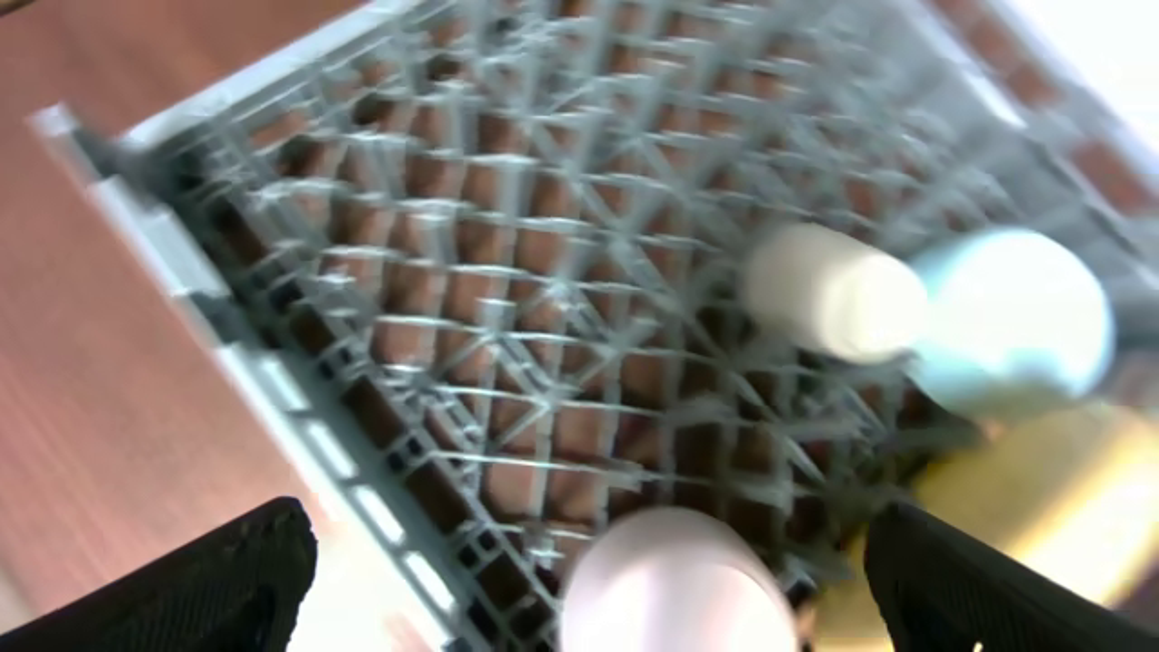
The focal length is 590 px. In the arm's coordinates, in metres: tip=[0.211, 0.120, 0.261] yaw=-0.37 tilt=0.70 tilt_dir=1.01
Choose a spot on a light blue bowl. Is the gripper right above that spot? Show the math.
Light blue bowl: pixel (1016, 346)
Where the gripper would land: (509, 483)
Gap right in the picture ≈ 0.275 m
Gap up in the picture ≈ 0.078 m
Picture right, in the arm's axes = (cos(yaw), sin(yaw)) = (cos(-0.37), sin(-0.37)) = (0.932, -0.362)
Picture up, in the arm's axes = (-sin(yaw), cos(yaw)) = (0.362, 0.932)
Move = gap right · picture right + gap up · picture up = 0.275 · (0.932, -0.362) + 0.078 · (0.362, 0.932) = (0.285, -0.027) m
Target = tip + move = (0.211, 0.120) + (0.285, -0.027) = (0.496, 0.093) m
Length of the move = √(0.285² + (-0.027)²) = 0.286 m
Lined up (within 0.02 m)? 0.286 ≥ 0.02, so no
